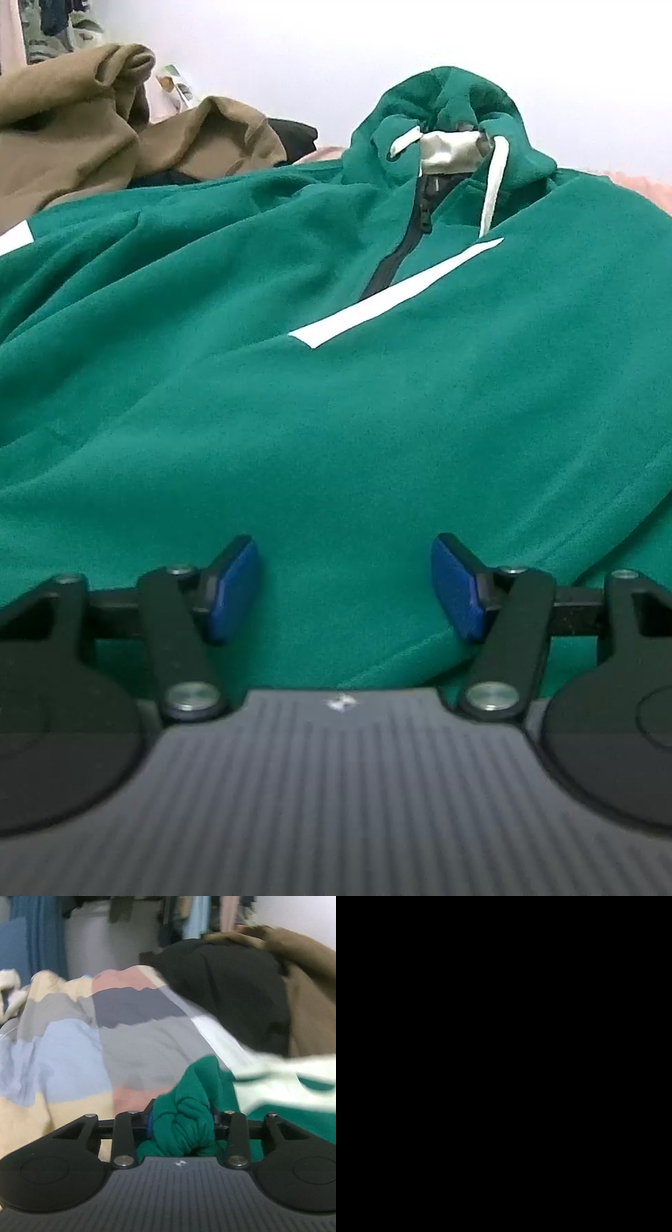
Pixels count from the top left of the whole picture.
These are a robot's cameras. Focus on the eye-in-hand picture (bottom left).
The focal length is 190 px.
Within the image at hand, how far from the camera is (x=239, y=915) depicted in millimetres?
1223

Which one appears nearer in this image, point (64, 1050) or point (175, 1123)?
point (175, 1123)

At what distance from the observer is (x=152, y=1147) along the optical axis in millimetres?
100

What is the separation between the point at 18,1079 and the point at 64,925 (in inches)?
74.59

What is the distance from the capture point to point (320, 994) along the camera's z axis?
0.26 m

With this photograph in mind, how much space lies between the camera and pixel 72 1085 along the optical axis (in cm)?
22.6

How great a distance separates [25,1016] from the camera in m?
0.33

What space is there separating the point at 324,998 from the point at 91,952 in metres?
2.05

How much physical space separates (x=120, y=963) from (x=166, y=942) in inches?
28.72

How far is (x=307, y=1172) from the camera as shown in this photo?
4.3cm

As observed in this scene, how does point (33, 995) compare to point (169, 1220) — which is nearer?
point (169, 1220)

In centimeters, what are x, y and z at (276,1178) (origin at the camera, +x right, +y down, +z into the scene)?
(3.3, 3.6, 4.6)

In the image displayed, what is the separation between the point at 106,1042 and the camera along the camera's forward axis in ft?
0.97

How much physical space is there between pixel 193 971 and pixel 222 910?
44.55 inches

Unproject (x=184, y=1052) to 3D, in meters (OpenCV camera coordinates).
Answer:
(0.025, -0.019, 0.297)

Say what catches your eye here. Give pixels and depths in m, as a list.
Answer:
- patchwork bed cover (65,1051): 0.266 m
- black garment (233,994): 0.322 m
- green hoodie sleeve (184,1128): 0.101 m

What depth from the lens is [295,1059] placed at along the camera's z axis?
0.864 ft

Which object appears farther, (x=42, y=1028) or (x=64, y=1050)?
(x=42, y=1028)
